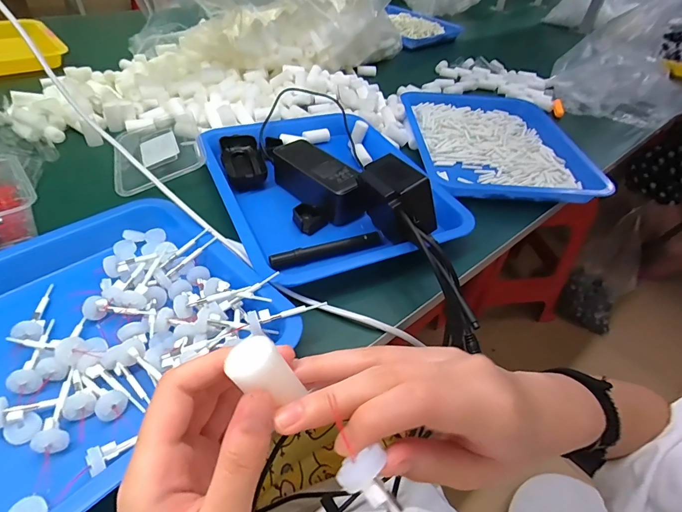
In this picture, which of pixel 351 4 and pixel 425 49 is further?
pixel 425 49

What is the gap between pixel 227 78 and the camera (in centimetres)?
68.9

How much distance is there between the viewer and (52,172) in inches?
20.11

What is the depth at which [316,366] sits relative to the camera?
18.6 cm

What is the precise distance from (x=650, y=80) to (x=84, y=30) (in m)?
2.370

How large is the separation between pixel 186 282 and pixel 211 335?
68mm

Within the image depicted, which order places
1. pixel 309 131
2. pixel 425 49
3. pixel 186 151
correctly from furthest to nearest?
pixel 425 49 > pixel 309 131 > pixel 186 151

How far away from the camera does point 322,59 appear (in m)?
0.750

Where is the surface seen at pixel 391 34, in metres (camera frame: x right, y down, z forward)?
(0.117, -0.508, 0.896)

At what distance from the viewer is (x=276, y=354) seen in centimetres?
16.1

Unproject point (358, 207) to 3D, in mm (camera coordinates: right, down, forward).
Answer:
(21, -58, 462)

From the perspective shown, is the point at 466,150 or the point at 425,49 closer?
the point at 466,150

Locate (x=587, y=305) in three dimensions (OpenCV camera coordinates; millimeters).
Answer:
(899, 182, 1425)

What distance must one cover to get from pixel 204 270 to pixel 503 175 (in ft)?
1.461

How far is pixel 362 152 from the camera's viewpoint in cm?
57.9

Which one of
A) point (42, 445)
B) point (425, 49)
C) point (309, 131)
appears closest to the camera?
point (42, 445)

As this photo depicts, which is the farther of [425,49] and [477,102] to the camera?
[425,49]

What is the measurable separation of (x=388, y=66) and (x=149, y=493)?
1042 millimetres

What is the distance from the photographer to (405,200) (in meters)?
0.397

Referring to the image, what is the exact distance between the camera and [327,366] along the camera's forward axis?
186 millimetres

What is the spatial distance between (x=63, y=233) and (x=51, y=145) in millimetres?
213

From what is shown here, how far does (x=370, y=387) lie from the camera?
163mm

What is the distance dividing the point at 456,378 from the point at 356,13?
0.804m
